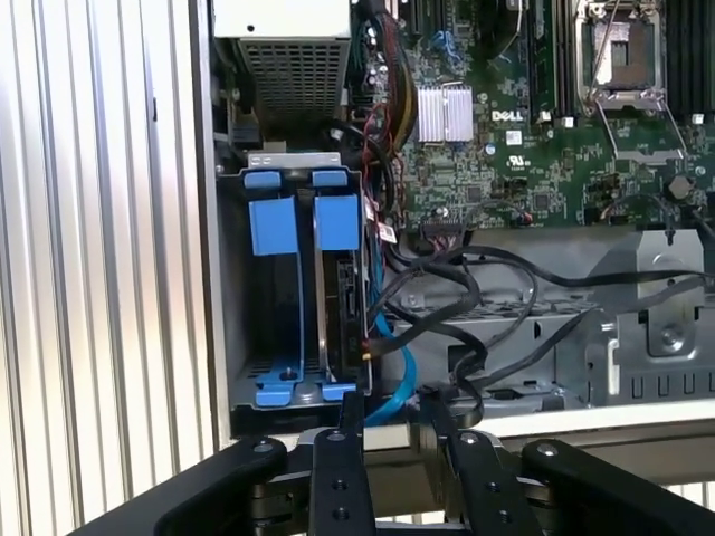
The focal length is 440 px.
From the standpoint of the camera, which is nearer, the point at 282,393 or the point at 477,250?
the point at 282,393

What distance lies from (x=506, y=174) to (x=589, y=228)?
0.301ft

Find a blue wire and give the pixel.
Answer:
(410, 375)

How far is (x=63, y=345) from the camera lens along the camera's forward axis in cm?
34.2

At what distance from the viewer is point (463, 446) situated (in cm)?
11.1

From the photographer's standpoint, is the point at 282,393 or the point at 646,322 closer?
the point at 282,393

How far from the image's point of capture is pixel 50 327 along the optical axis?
0.340 metres

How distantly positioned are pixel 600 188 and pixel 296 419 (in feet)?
1.026

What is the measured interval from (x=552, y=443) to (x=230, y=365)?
0.506 feet

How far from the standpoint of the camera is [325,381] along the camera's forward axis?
22.0 centimetres

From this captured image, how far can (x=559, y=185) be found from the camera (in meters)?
0.369

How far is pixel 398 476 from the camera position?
0.208 m

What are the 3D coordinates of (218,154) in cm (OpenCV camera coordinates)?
(-6.7, -5.8, 21.3)

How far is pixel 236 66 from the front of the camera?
22.6 centimetres

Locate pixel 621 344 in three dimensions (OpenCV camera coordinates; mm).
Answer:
(177, 47, 293)

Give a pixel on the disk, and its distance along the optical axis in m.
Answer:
(337, 318), 0.221 m

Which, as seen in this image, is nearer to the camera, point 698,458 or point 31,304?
point 698,458

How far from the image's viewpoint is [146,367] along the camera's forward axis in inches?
13.81
